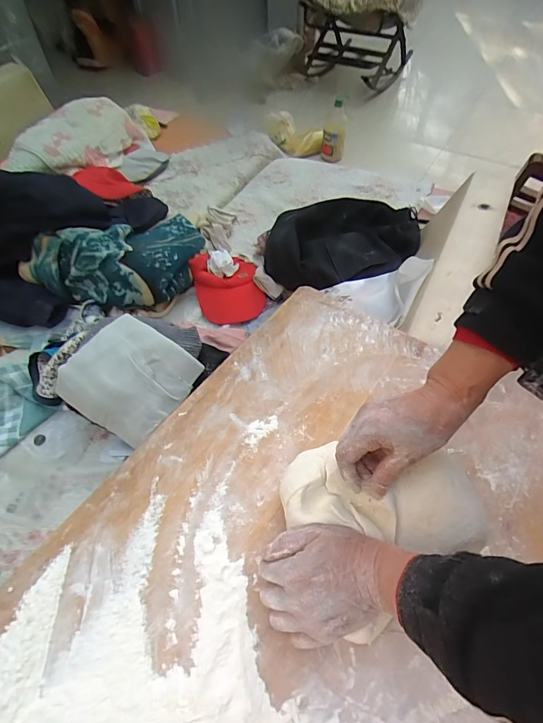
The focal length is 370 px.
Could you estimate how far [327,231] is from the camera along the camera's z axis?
917 mm

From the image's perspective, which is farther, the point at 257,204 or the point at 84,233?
the point at 257,204

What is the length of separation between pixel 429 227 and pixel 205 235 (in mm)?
586

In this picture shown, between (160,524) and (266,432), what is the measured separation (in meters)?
0.155

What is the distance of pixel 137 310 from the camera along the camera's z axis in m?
0.912

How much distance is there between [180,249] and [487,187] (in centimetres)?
69.6

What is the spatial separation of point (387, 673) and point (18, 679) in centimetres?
31.6

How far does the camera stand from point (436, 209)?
1.129 meters

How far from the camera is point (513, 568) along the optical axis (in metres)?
0.226

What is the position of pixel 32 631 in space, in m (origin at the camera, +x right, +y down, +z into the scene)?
(-0.215, 0.243, 0.335)

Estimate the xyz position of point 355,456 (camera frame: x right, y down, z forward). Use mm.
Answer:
(75, 86, 335)

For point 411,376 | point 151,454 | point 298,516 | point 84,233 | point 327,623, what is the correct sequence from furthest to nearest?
point 84,233, point 411,376, point 151,454, point 298,516, point 327,623

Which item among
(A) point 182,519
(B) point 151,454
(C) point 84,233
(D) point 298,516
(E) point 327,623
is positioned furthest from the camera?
(C) point 84,233

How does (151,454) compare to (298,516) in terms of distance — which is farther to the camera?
(151,454)

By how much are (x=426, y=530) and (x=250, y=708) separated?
21.1 centimetres

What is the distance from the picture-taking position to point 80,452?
0.734m

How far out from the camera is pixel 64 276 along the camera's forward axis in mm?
848

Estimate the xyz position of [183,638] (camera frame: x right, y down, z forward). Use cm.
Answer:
(-8.1, 25.5, 34.3)

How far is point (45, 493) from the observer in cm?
69.0

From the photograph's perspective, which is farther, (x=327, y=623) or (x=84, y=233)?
(x=84, y=233)

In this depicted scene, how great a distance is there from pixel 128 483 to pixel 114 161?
3.525 feet

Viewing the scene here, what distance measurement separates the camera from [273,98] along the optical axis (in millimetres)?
2170

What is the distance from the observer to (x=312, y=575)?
1.046 feet
